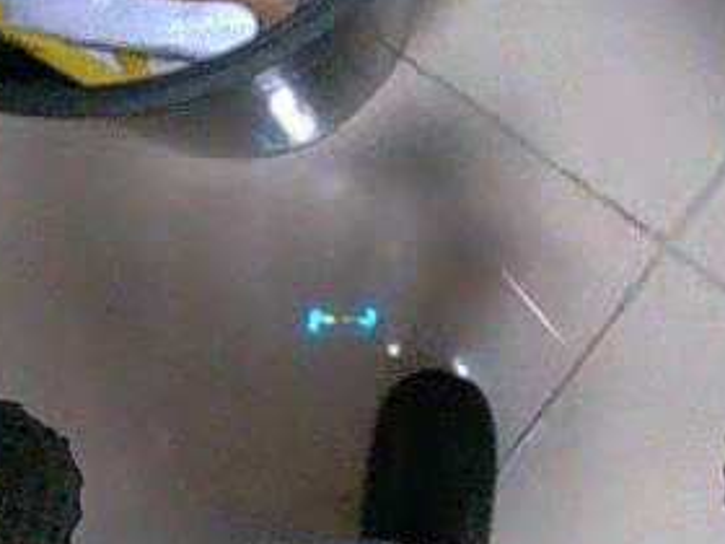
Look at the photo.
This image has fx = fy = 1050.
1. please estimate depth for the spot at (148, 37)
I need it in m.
0.378
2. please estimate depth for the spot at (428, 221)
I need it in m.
0.573
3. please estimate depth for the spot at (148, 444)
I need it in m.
0.585
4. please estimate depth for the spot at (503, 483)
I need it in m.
0.572
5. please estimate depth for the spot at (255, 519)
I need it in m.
0.582
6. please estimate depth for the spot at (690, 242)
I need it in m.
0.562
